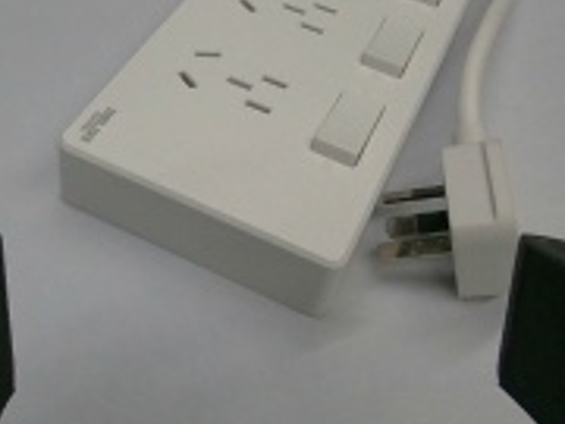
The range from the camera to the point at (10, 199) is eight inches.
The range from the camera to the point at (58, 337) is seven inches.
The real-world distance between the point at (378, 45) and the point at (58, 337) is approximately five inches.
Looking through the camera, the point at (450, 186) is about seven inches away.
